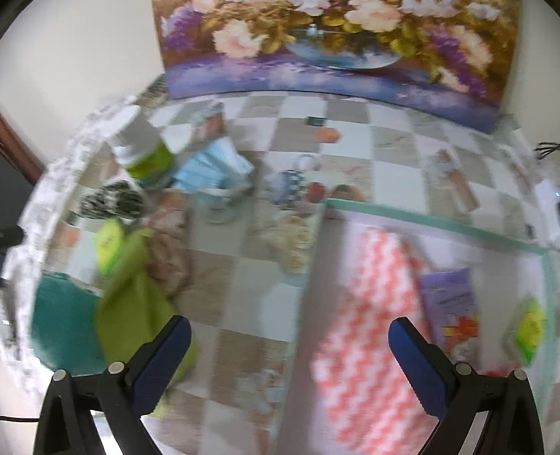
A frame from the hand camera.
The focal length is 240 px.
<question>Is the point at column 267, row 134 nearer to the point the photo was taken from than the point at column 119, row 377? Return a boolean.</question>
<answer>False</answer>
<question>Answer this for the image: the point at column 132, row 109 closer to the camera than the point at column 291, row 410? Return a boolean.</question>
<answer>False</answer>
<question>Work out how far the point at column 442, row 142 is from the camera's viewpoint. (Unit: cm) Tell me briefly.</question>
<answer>Roughly 26.4 cm from the viewpoint.</answer>
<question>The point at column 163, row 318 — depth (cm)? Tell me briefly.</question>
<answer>It's about 17.8 cm away.</answer>
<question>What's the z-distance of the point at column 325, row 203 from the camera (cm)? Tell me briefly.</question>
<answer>Roughly 19.8 cm.</answer>
